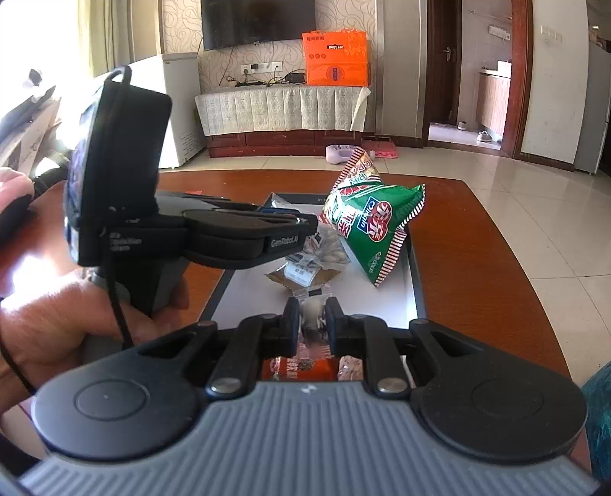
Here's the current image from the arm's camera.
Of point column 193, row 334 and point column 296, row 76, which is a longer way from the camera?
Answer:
Of point column 193, row 334 and point column 296, row 76, the one with the larger depth is point column 296, row 76.
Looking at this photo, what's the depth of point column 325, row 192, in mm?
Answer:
From the lens, point column 325, row 192 is about 468 mm away.
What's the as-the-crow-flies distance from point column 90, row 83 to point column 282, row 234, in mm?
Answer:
From point column 90, row 83 to point column 282, row 234 it is 2544 mm.
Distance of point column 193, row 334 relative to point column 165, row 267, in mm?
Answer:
The distance from point column 165, row 267 to point column 193, row 334 is 73 mm.
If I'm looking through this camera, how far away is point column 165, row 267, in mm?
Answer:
The estimated depth of point column 165, row 267 from the camera is 134 mm.
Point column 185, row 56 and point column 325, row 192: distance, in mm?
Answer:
As the crow flies, point column 185, row 56 to point column 325, row 192 is 2073 mm.
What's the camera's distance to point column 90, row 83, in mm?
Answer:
The distance between the lens and point column 90, row 83 is 1505 mm.
